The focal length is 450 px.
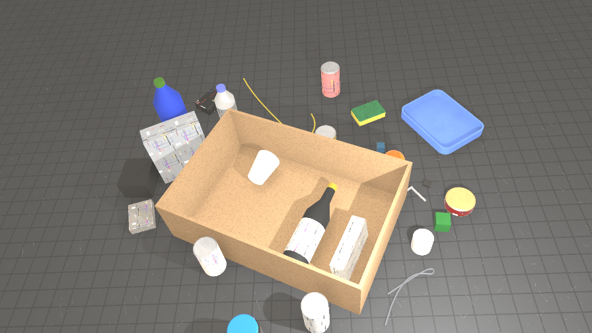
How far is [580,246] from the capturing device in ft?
4.027

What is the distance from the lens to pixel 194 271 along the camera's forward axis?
50.65 inches

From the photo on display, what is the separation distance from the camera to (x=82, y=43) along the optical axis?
2015mm

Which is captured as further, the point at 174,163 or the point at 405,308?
the point at 174,163

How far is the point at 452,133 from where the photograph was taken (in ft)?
4.937

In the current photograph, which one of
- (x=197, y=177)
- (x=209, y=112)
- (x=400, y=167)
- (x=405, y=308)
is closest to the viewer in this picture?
(x=405, y=308)

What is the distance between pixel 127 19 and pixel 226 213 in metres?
1.235

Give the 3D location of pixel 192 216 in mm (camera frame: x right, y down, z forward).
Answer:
(-322, 156, 1398)

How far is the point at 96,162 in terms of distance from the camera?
62.05 inches

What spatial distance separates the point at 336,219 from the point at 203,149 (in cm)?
45.3

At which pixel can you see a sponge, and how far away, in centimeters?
(368,112), 156.3 centimeters

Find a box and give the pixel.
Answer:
(207, 102)

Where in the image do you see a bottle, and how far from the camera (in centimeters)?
(311, 228), 125.0 centimeters

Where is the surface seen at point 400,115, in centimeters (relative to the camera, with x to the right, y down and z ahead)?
(36.8, -17.8, 157.7)

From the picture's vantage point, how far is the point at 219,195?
4.713 feet

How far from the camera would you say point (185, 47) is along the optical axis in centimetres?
192.8

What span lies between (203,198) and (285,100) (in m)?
0.495

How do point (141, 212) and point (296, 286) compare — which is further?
point (141, 212)

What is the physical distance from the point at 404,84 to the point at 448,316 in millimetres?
868

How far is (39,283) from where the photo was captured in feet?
4.298
